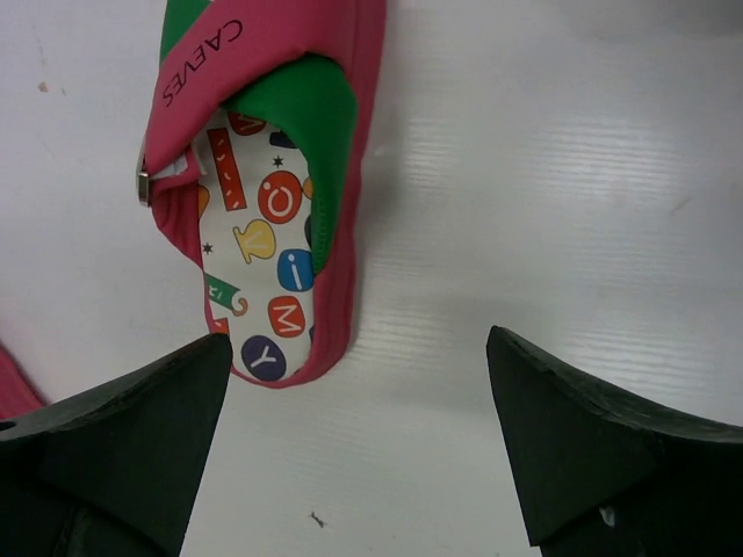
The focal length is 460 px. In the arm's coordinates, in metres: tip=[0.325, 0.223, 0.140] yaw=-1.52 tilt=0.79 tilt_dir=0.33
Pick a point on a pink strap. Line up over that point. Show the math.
Pink strap: at (240, 40)
Spot straight below the gripper: (419, 292)
Offset right in the picture ≈ -0.052 m
Offset up in the picture ≈ 0.107 m
Picture right, in the arm's axes = (cos(yaw), sin(yaw)) = (cos(-1.52), sin(-1.52)) = (0.051, -0.999)
Picture up, in the arm's axes = (-sin(yaw), cos(yaw)) = (0.999, 0.051)
Move = offset right × picture right + offset up × picture up = -0.052 × (0.051, -0.999) + 0.107 × (0.999, 0.051) = (0.104, 0.057) m
Target = tip + move = (0.325, 0.223) + (0.104, 0.057) = (0.429, 0.280) m
Length of the move = √(0.104² + 0.057²) = 0.119 m
Lined up already (within 0.02 m)? 0.119 ≥ 0.02, so no
